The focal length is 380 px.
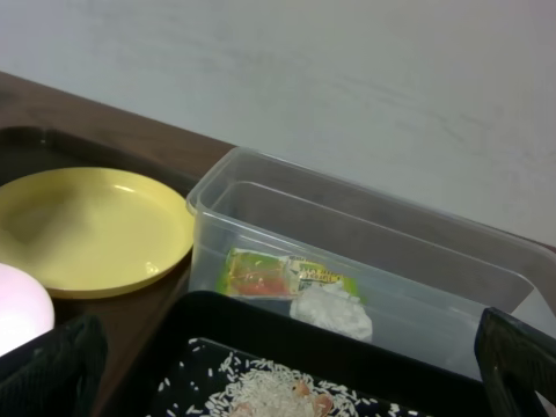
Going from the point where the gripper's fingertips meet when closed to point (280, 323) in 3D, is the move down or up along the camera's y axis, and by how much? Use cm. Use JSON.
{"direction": "down", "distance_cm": 4.8}

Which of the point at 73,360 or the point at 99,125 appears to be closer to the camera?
the point at 73,360

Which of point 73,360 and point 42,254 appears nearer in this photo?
point 73,360

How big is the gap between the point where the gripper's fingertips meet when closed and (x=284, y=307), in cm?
21.1

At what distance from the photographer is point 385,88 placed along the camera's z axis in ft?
1.787

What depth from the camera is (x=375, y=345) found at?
0.937 ft

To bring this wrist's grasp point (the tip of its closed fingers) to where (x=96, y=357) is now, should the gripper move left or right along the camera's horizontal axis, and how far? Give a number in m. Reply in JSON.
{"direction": "left", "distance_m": 0.047}

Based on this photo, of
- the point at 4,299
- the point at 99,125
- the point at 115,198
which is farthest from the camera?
the point at 99,125

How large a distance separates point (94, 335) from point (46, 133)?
0.469 m

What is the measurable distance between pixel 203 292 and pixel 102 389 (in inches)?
3.34

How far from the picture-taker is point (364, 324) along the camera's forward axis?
0.932 ft

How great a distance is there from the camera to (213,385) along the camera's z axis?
25.6 centimetres

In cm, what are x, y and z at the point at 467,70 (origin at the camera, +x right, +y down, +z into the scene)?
(26.3, -19.2, 51.4)

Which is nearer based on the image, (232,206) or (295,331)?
(295,331)

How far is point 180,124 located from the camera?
630 mm

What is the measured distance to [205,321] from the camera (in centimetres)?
27.9

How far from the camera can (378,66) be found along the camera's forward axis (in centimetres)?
53.3

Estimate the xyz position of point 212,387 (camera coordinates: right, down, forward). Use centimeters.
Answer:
(-4.4, 12.1, 25.5)

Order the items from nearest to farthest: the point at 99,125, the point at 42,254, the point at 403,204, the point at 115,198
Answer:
the point at 42,254 < the point at 403,204 < the point at 115,198 < the point at 99,125

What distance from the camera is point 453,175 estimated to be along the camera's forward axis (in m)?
0.585

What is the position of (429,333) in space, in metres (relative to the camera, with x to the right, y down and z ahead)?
(0.110, 0.091, 0.271)

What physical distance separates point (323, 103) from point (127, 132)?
29.9 centimetres

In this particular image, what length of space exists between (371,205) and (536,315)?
0.172m

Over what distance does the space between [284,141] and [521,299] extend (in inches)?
15.45

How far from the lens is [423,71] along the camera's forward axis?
52.5 centimetres

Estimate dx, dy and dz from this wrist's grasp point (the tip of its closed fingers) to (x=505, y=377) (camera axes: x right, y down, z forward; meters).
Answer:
(0.047, 0.001, -0.016)

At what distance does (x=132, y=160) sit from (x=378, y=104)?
356 millimetres
